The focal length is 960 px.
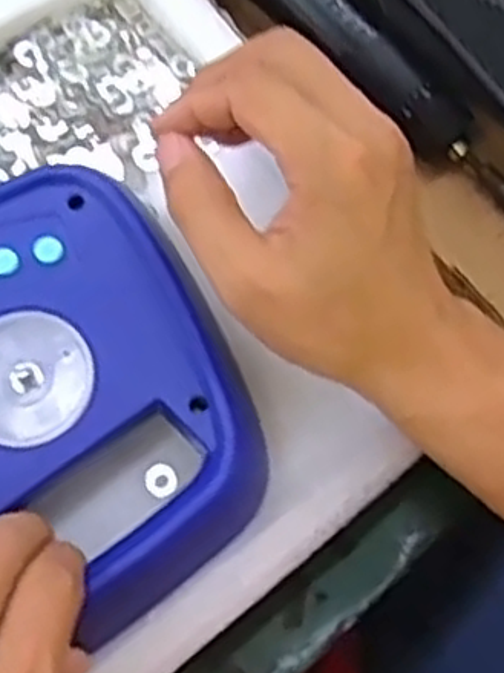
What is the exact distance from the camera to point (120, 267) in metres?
0.40

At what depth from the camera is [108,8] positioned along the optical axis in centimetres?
47.4

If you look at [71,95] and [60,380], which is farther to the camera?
[71,95]

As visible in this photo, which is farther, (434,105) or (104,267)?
(434,105)

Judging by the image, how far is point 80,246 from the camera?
0.40 m

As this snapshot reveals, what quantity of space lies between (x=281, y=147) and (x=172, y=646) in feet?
0.63

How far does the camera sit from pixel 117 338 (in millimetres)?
391

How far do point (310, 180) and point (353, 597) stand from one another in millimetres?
190

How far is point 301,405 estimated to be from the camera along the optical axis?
1.399 ft

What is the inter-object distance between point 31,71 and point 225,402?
19.4 cm

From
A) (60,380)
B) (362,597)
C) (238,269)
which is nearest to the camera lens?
(238,269)

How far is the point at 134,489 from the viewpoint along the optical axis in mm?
415

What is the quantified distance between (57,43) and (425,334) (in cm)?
23.5

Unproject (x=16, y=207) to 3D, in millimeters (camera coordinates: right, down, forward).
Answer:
(-99, -54, 402)

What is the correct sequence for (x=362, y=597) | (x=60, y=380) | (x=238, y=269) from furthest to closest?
(x=362, y=597) > (x=60, y=380) > (x=238, y=269)

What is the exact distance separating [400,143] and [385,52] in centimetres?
11.8

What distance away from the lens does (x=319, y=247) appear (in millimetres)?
340

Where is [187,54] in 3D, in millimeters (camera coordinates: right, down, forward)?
(-32, -140, 462)

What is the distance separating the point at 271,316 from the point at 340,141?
0.07m

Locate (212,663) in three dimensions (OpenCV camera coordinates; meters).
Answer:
(-0.016, 0.130, 0.417)

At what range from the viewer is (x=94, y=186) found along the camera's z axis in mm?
403

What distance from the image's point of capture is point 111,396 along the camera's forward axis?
0.39 metres

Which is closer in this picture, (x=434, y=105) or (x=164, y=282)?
(x=164, y=282)
